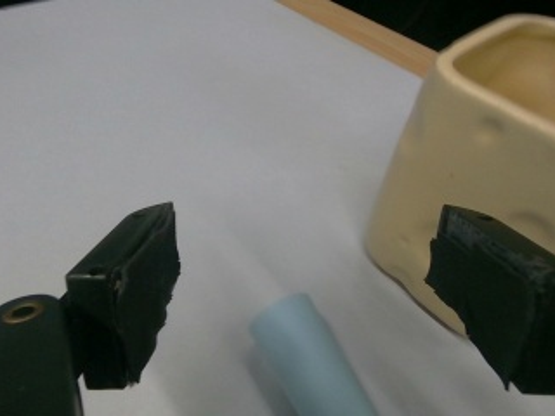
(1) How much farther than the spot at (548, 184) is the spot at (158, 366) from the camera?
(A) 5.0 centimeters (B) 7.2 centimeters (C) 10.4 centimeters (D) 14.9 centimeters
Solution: A
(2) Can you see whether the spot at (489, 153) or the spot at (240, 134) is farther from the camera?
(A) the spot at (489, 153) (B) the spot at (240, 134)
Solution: B
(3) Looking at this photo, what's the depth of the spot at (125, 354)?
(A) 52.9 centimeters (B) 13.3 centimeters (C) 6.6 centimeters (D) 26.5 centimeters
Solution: C
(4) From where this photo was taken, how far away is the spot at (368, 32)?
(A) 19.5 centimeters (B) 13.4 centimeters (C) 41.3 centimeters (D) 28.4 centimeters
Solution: C
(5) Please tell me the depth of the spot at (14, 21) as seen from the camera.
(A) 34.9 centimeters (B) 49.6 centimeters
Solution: A
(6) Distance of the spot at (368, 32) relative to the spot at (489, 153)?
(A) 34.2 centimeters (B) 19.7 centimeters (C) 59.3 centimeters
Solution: A
